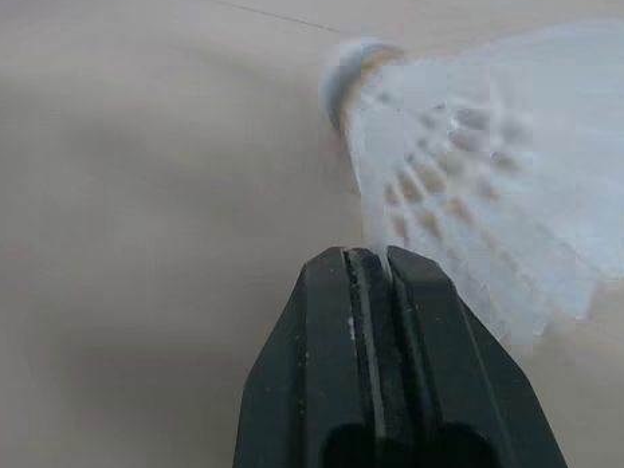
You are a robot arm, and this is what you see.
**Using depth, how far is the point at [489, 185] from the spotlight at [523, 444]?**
This image doesn't seem to have a spotlight in it.

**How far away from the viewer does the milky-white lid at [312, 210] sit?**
There isn't a milky-white lid in this view.

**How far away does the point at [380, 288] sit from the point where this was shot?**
Roughly 76mm from the viewpoint.

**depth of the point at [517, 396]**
Maybe 61mm.

